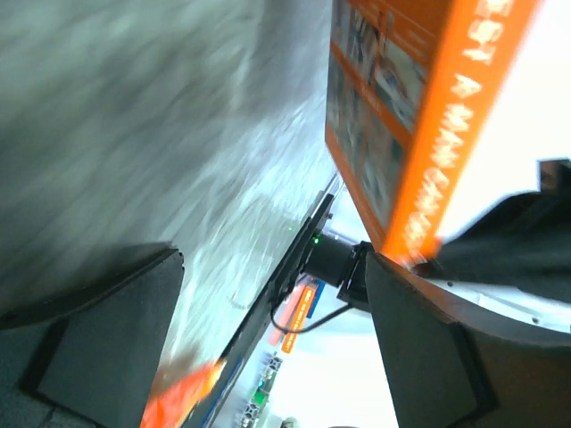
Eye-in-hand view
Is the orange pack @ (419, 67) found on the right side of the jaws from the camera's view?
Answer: Yes
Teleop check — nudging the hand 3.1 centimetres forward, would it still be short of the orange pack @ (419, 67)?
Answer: No
